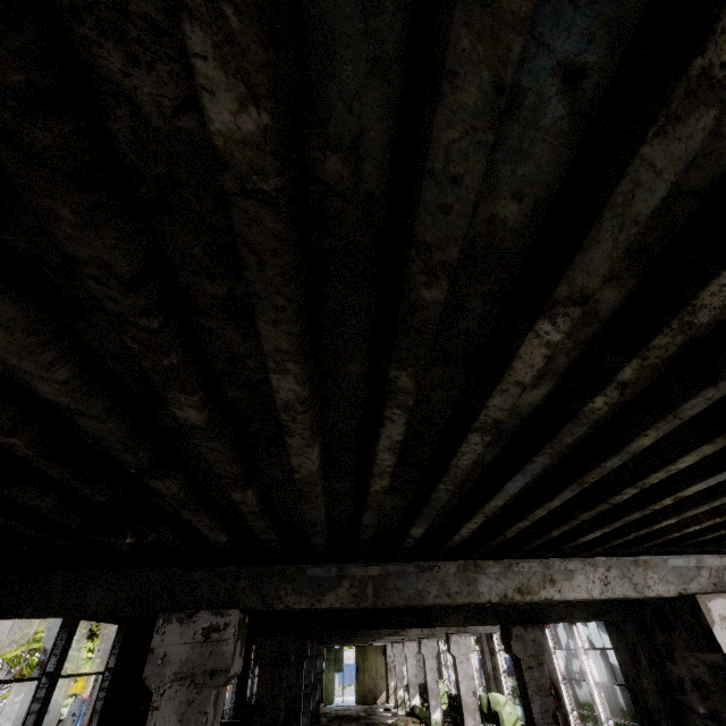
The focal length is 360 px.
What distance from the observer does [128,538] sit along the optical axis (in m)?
2.29

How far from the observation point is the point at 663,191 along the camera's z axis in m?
0.99

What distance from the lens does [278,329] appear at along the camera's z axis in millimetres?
1361

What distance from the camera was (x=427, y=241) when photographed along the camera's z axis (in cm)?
108

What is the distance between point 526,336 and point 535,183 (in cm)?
56

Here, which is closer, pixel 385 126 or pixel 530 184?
pixel 385 126

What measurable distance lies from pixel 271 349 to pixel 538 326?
104 centimetres

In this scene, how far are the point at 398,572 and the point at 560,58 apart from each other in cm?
457

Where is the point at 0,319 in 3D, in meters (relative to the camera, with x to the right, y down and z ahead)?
(-1.29, -0.15, 1.29)

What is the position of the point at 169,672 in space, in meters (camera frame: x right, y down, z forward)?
(-1.89, 3.02, 3.54)

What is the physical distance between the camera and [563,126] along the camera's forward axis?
3.29 ft

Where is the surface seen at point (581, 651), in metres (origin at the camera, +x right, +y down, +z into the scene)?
(6.80, 8.98, 11.30)

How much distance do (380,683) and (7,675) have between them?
29564 mm

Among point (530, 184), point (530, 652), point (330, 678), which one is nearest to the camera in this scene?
point (530, 184)

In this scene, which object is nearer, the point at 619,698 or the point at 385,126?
the point at 385,126

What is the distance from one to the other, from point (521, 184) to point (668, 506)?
13.6ft

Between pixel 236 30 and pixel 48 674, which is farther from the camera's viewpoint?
pixel 48 674

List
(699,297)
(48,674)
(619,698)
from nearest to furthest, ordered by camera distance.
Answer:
(699,297)
(48,674)
(619,698)

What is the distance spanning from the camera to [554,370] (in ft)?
6.24

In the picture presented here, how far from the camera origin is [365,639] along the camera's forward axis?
59.8 ft

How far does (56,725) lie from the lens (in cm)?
2114

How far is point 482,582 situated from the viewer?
422 cm

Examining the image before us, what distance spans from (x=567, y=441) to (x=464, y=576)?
9.37 ft
